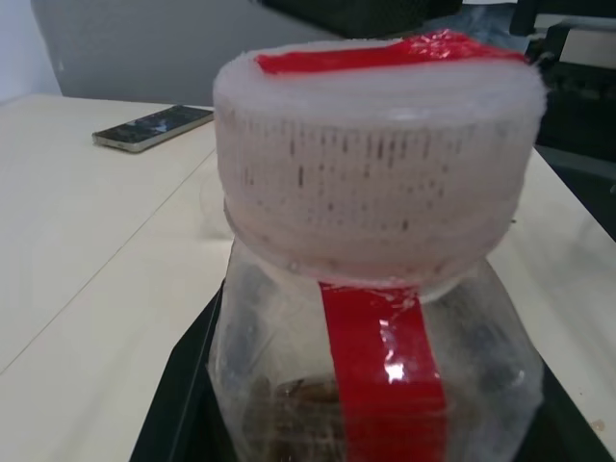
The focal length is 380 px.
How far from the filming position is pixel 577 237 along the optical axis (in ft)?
1.05

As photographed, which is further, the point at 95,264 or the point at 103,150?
the point at 103,150

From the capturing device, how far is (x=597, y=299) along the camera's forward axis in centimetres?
25.7

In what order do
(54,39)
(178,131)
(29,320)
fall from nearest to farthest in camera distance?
(29,320) < (178,131) < (54,39)

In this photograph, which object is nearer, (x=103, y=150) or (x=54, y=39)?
(x=103, y=150)

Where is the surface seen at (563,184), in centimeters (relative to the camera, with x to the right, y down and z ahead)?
(27.1, -5.1, 40.4)

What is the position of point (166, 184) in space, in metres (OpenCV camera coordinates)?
(-0.147, -0.049, 0.388)

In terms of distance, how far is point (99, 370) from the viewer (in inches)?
8.07

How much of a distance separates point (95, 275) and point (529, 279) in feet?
1.02

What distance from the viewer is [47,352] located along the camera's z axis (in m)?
0.21

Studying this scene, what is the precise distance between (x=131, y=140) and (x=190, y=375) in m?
0.46

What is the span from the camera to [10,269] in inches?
10.77

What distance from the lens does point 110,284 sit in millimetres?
262

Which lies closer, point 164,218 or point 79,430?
point 79,430

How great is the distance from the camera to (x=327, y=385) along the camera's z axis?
0.07m

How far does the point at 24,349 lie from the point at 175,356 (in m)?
0.20

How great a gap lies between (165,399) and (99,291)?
22.8cm

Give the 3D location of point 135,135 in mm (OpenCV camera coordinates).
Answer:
(-218, -121, 473)

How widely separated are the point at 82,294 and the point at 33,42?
649 mm

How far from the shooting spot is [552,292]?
263 millimetres

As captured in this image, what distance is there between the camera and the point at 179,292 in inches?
10.09

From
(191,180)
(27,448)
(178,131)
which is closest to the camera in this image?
(27,448)

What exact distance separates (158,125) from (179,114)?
5.8cm
